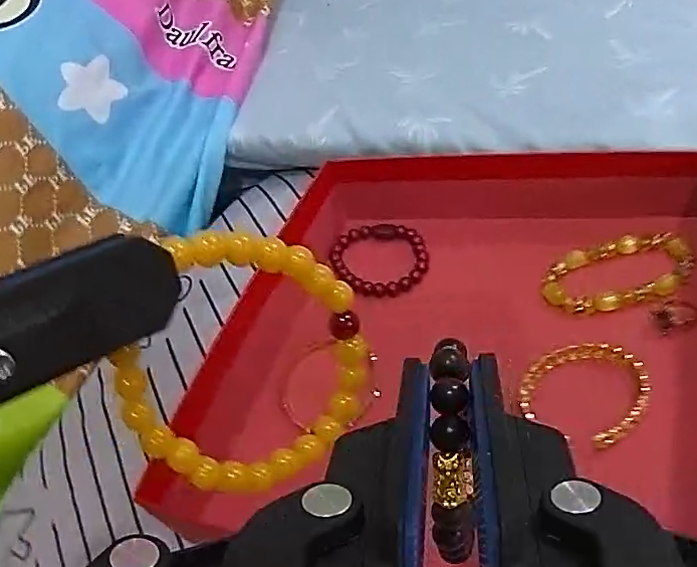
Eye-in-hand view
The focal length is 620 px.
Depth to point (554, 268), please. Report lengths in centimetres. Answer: Approximately 32.1 centimetres.
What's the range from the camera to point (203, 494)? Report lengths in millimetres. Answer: Approximately 291 millimetres.
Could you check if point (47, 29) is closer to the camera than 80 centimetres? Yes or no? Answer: Yes.
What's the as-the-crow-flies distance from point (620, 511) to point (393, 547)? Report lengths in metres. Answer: Approximately 0.031 metres.
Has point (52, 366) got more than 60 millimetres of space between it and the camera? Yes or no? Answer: Yes.
